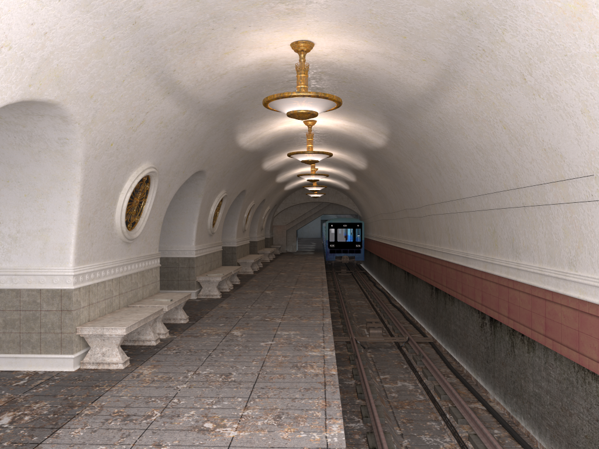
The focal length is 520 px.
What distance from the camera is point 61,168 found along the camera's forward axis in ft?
19.1

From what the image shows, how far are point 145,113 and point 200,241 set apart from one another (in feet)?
21.2

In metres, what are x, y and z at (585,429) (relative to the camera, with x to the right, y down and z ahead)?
(2.97, 2.13, 5.38)

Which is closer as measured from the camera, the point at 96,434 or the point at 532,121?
the point at 96,434

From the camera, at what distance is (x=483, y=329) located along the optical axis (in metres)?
8.76

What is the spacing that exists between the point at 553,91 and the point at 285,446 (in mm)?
3788

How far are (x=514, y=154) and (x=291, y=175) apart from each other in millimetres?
15874

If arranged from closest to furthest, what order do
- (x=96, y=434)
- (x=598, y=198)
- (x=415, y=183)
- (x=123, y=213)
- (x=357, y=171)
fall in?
(x=96, y=434) → (x=598, y=198) → (x=123, y=213) → (x=415, y=183) → (x=357, y=171)

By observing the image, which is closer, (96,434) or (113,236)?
(96,434)

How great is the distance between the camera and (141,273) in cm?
851

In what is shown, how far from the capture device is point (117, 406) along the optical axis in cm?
494

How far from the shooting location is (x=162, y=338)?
25.9 ft

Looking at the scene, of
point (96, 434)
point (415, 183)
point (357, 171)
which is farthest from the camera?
point (357, 171)

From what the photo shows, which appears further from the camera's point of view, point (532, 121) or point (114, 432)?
point (532, 121)

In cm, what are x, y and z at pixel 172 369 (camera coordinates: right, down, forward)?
(-153, 174, 622)

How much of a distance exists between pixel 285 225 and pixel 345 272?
191 inches

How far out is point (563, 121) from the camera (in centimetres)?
476

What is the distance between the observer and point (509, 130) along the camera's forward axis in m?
5.88

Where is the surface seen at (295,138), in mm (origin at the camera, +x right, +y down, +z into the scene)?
(-113, -2226, 13386)

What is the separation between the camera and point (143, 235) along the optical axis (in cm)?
852

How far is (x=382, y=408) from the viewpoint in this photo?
7758 mm

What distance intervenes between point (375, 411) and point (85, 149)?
495cm

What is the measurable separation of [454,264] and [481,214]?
2241mm
